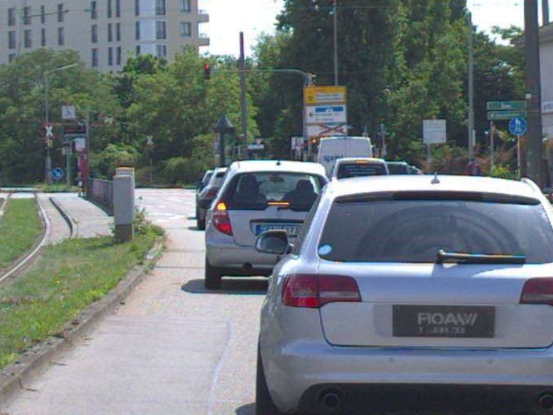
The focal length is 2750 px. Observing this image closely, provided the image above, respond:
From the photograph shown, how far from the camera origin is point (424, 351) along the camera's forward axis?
43.2ft

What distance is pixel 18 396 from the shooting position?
16.7 meters

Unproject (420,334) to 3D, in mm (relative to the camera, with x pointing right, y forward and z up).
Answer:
(688, 13139, -603)

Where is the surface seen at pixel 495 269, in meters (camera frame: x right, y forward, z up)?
(1.06, 13.27, -0.29)

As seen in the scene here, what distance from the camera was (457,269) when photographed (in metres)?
13.2

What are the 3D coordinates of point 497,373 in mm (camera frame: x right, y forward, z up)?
(1050, 13069, -782)

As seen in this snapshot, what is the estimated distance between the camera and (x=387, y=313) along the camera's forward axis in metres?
13.2

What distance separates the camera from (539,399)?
1321 centimetres

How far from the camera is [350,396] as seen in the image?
1320cm

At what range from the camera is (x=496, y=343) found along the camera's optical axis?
1317 centimetres

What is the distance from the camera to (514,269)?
43.4ft

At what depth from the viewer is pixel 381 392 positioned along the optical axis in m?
13.1
